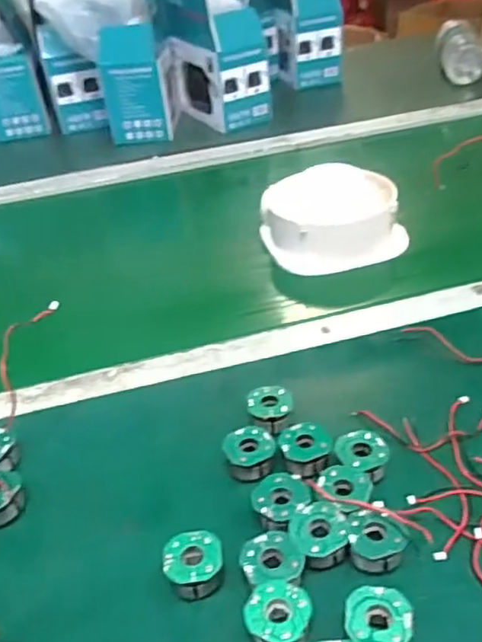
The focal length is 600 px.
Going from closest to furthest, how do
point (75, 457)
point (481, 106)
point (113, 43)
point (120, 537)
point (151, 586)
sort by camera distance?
1. point (151, 586)
2. point (120, 537)
3. point (75, 457)
4. point (113, 43)
5. point (481, 106)

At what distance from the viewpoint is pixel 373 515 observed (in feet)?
1.050

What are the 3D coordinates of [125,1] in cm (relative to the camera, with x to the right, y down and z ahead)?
(-14.8, -41.0, 80.9)

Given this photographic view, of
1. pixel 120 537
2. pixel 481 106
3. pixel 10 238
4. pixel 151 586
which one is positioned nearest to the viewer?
pixel 151 586

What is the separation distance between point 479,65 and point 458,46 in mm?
48

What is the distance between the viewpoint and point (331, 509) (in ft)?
1.067

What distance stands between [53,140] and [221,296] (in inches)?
15.92

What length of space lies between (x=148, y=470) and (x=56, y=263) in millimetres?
877

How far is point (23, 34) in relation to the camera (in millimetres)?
931

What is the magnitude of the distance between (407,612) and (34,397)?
0.315 metres

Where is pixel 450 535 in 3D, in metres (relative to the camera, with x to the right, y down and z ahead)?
(0.116, 0.119, 0.323)

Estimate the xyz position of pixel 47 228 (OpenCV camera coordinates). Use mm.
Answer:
(-356, -170, 1135)

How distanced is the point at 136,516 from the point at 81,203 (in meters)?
0.848

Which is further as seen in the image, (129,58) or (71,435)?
(129,58)

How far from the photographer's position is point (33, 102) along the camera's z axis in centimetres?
96.5

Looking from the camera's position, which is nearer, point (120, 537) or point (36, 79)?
point (120, 537)

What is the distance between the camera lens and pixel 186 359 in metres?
0.491

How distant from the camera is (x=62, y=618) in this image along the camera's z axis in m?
0.301

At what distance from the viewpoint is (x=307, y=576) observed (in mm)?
318

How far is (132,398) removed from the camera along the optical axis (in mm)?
459

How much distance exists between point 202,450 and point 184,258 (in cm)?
80.2

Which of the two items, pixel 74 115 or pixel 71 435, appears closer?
pixel 71 435

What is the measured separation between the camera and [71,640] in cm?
28.6
